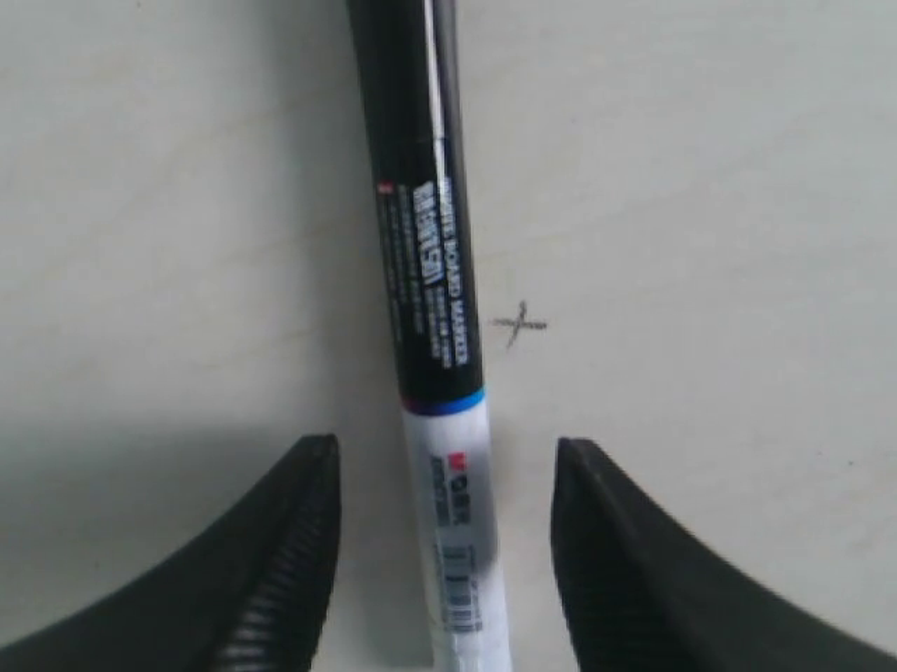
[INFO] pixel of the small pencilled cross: x=522, y=325
